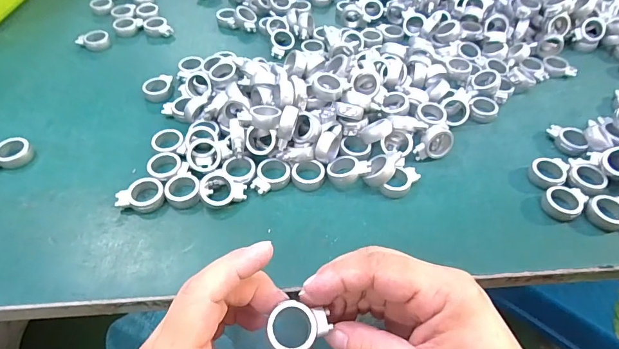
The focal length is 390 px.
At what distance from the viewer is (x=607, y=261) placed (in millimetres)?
264

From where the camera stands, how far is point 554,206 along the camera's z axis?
0.923ft

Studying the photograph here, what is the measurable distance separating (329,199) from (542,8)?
32.3 centimetres

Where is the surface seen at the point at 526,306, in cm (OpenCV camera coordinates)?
(29.8, 18.2, 53.0)

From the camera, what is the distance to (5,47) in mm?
415

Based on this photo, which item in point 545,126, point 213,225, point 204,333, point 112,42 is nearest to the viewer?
point 204,333

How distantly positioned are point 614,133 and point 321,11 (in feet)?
1.092

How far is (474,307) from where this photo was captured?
17.3cm

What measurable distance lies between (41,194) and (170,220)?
0.105m

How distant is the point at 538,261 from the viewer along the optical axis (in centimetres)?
26.4

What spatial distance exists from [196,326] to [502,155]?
27.7 cm

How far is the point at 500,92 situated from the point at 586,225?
144mm

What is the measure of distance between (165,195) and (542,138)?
1.039 ft

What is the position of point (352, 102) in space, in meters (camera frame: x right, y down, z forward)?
(0.036, -0.061, 0.327)

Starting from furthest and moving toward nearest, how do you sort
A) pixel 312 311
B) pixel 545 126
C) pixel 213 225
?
pixel 545 126 > pixel 213 225 > pixel 312 311

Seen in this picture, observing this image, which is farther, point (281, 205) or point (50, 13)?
point (50, 13)

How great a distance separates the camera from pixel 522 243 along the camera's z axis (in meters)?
0.273

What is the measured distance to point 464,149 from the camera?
329 mm

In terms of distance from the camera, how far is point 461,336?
0.558 feet

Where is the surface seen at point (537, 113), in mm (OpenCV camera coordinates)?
(211, -57, 357)

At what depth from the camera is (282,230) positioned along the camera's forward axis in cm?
27.5

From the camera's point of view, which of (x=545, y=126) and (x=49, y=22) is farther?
(x=49, y=22)

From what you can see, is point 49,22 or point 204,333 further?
point 49,22
